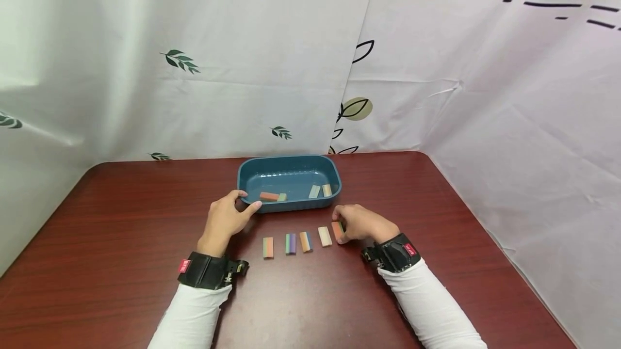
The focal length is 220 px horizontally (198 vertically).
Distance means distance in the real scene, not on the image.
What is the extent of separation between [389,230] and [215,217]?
1.030 feet

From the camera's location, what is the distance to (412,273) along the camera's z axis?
36.2 cm

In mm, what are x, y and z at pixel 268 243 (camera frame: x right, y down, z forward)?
(-86, 159, 472)

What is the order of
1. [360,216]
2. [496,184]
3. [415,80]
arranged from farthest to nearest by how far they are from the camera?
[415,80] > [496,184] > [360,216]

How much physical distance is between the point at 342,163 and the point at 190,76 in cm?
47.4

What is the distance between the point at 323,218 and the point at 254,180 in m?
0.209

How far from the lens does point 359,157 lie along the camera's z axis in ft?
2.427

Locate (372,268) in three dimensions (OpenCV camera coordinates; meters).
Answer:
(0.127, 0.212, 0.457)

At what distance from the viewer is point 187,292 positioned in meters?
0.330

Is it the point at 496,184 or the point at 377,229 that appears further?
the point at 496,184

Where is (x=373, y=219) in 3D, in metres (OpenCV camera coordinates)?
(0.116, 0.091, 0.411)

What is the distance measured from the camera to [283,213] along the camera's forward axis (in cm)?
55.2

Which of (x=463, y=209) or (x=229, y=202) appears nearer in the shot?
(x=229, y=202)

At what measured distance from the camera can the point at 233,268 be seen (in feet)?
1.265

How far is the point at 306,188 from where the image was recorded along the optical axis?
0.586m

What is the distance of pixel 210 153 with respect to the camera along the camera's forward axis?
2.124 feet

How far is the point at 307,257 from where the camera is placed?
0.471 meters

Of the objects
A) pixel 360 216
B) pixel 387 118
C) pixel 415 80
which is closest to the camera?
pixel 360 216

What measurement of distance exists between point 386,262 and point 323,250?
0.147 metres

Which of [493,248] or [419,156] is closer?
[493,248]

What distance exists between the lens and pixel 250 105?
542 mm

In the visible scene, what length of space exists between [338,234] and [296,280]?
5.29 inches

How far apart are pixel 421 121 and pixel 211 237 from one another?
621 mm
